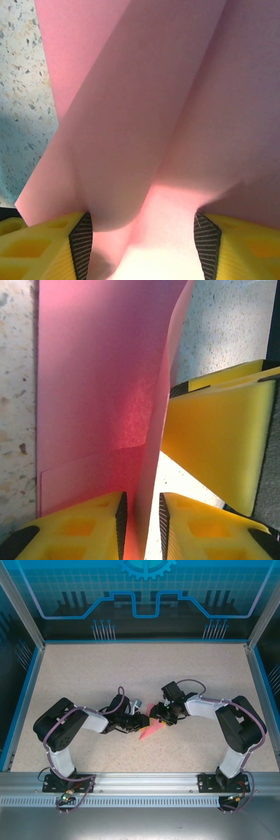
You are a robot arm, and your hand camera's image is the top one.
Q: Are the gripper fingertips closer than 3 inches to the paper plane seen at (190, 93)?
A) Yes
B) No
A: A
